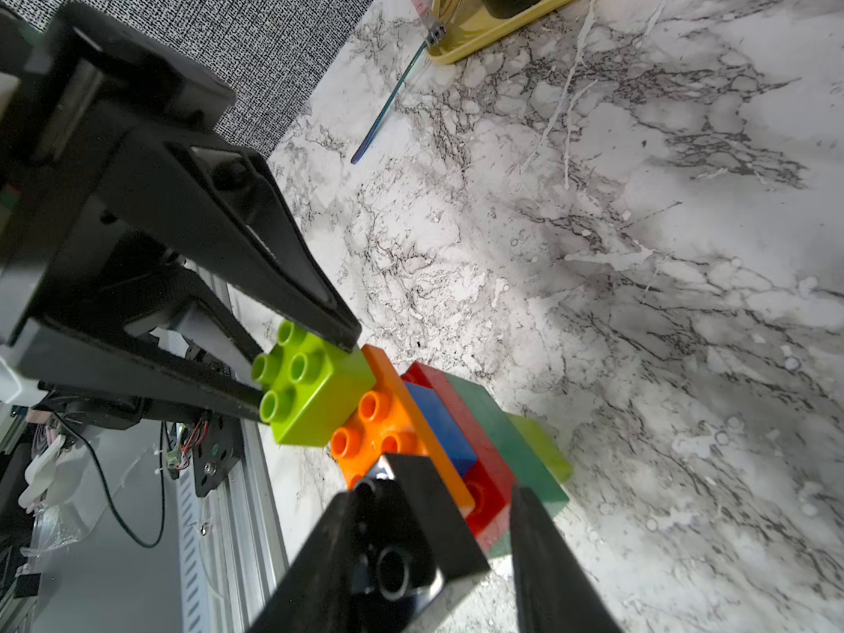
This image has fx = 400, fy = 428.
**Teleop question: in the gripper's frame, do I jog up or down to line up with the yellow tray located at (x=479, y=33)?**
Go up.

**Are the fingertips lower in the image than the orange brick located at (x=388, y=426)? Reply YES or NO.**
YES.

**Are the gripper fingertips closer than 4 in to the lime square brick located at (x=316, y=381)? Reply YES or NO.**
YES.

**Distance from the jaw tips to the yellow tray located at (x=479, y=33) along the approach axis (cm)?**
34.9 cm in the pointing direction.

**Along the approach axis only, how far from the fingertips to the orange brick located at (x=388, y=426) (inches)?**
Estimated 1.4 in.

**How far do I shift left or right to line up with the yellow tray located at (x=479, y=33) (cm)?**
Close to 3.9 cm right.

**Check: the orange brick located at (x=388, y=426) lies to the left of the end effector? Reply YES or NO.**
YES.

